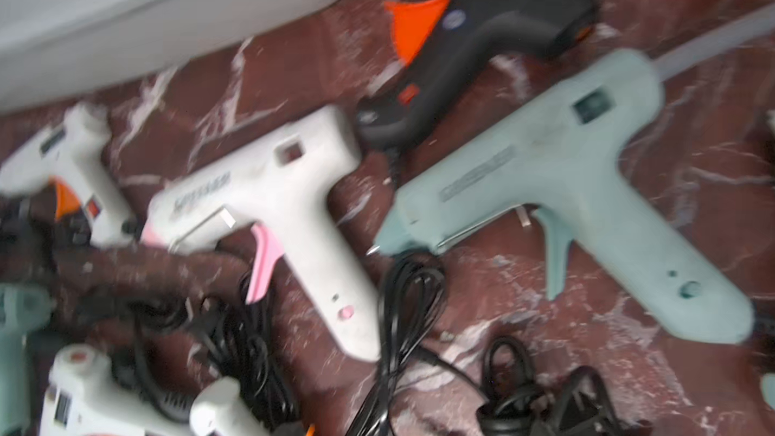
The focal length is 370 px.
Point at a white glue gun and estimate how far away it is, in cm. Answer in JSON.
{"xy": [59, 157], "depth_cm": 28.6}
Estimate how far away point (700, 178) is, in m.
0.201
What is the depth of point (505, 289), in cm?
22.3
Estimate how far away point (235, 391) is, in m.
0.220
